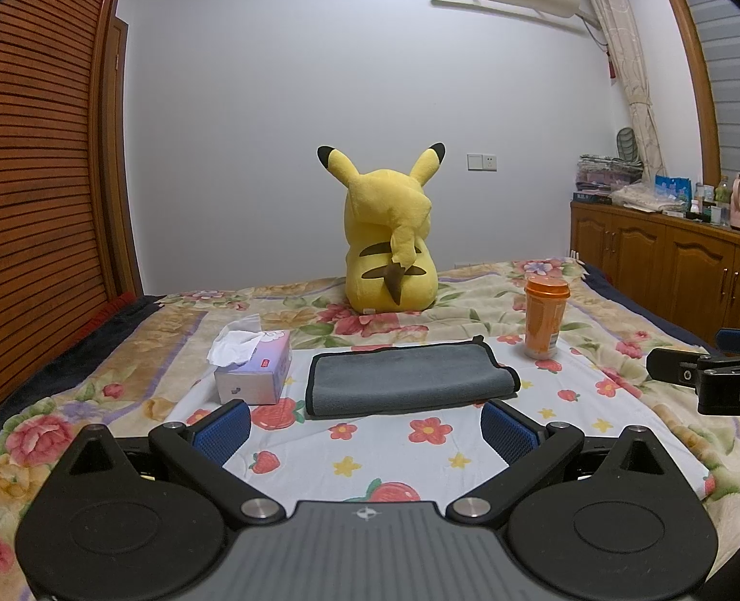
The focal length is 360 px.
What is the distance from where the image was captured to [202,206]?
68.56 inches

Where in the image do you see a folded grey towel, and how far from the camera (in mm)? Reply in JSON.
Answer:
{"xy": [408, 379], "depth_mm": 524}

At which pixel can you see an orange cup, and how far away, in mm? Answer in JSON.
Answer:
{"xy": [546, 319], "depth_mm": 559}

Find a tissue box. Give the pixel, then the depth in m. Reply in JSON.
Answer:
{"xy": [254, 372], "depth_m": 0.480}

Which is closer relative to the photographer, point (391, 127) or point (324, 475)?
point (324, 475)

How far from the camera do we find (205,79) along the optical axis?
1.52 metres

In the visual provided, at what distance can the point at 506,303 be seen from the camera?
3.013 feet

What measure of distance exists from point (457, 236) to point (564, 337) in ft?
4.35

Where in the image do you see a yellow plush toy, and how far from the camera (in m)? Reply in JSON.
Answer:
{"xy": [389, 247], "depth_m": 0.864}

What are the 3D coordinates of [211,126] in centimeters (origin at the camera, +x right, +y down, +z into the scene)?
(-83.8, -93.5, 161.3)

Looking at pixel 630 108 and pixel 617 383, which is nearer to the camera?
pixel 617 383

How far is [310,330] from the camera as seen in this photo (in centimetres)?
81.2

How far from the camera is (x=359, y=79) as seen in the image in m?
1.63

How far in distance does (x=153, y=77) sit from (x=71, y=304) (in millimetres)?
1602

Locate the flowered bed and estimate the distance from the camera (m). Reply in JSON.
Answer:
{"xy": [428, 449], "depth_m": 0.389}

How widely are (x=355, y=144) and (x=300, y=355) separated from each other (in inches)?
55.91

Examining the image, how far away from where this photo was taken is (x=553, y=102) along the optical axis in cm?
170.8

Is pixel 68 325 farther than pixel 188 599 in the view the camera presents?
Yes

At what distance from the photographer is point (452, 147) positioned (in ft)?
5.85

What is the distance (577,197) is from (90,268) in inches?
91.76

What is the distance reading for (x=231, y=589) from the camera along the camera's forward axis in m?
0.04

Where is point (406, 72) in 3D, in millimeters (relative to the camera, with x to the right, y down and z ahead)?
(195, -1223, 1634)
